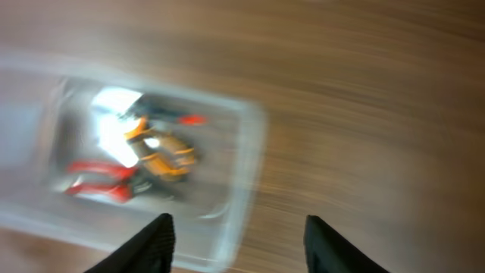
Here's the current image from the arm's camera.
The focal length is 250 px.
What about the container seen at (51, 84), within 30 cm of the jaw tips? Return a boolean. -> false
